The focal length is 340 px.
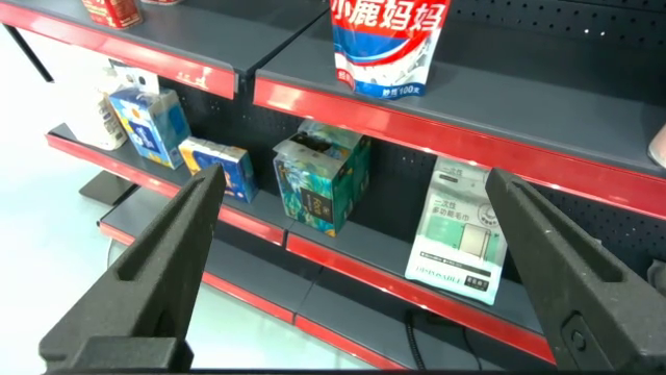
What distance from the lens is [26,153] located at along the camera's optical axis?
165.1cm

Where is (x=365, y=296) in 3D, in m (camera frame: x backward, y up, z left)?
(-1.007, -0.302, -0.104)

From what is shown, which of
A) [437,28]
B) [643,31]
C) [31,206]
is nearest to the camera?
[437,28]

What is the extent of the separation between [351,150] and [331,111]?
0.742 feet

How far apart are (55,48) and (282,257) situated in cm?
78.7

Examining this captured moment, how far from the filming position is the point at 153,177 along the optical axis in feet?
2.81

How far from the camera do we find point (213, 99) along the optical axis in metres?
0.93

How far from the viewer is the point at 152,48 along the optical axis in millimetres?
529

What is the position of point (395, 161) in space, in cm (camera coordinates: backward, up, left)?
(-84.0, 7.6, -16.0)

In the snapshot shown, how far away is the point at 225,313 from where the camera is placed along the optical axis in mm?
1146

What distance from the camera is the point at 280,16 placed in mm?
592

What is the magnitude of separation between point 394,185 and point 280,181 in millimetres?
300

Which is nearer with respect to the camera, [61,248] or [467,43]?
[467,43]

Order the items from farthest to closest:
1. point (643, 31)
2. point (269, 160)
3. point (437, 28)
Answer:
point (269, 160) > point (643, 31) > point (437, 28)

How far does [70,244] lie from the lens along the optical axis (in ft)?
4.38

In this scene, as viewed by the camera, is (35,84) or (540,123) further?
(35,84)

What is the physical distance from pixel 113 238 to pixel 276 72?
1.10 meters

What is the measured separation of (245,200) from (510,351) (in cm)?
81.0

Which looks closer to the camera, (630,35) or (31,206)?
(630,35)

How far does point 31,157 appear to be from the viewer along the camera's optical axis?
1.64 m

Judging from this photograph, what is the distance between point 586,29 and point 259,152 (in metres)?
0.70

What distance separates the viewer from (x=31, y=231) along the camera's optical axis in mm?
1377

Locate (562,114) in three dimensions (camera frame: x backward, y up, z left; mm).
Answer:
(-404, 94, -275)
